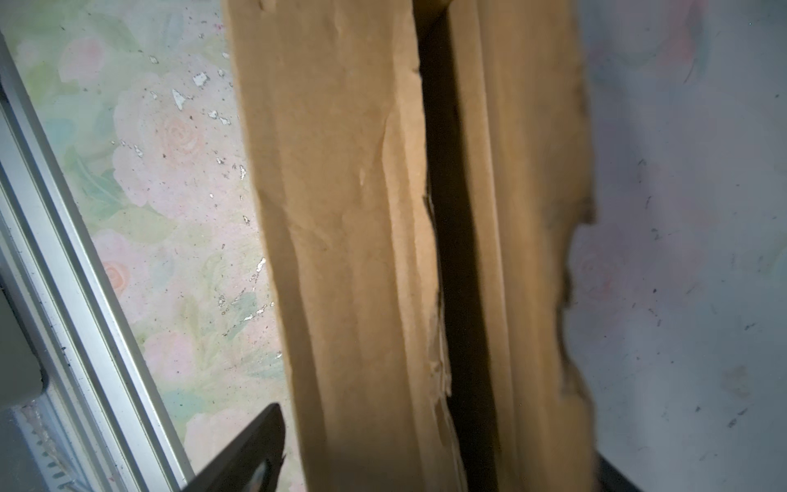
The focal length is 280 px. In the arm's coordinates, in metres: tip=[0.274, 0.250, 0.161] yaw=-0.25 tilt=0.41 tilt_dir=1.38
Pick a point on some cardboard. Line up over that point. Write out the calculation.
Cardboard: at (332, 99)
Where the gripper would land: (401, 307)
Offset right in the image ≈ -0.016 m
Offset up in the image ≈ 0.090 m
Image right, in the arm's axes = (cos(yaw), sin(yaw)) = (cos(-0.25), sin(-0.25)) = (0.969, -0.247)
Image up, in the arm's axes = (-sin(yaw), cos(yaw)) = (0.247, 0.969)
Move = offset right × image right + offset up × image up = -0.016 × (0.969, -0.247) + 0.090 × (0.247, 0.969) = (0.007, 0.091) m
New position = tip + move = (0.274, 0.250) + (0.007, 0.091) = (0.281, 0.341) m
Distance to move = √(0.007² + 0.091²) = 0.091 m
Lined up already (within 0.02 m)? 0.091 ≥ 0.02, so no
